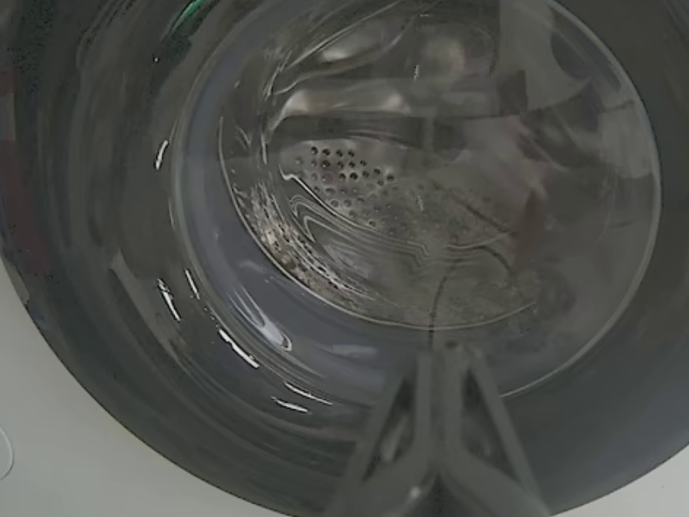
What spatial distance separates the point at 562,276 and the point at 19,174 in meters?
0.338

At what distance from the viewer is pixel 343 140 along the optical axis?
0.487 metres

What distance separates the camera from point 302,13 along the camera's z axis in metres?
0.429

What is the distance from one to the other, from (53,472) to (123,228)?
0.894 ft

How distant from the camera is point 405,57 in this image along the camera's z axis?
450mm

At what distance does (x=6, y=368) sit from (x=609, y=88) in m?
0.473

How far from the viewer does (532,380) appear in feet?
1.631

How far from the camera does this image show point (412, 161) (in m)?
0.485

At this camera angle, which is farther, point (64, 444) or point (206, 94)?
point (64, 444)

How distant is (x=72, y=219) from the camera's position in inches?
18.10

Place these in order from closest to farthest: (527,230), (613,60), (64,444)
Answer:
(613,60), (527,230), (64,444)

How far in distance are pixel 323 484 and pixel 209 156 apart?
0.796 ft

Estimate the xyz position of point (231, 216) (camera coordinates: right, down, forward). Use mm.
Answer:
(-77, -28, 519)

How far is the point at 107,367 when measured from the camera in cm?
49.9

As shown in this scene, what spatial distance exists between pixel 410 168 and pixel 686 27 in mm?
196

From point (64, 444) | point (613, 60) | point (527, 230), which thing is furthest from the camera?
point (64, 444)

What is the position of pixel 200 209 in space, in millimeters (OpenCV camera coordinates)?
(-95, -31, 505)

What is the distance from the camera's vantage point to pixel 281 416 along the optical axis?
0.521 metres

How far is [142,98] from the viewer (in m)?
0.432

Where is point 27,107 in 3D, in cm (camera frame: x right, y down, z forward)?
(-17.1, -8.1, 42.9)

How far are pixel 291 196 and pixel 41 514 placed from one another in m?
0.379

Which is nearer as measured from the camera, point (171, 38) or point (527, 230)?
point (171, 38)
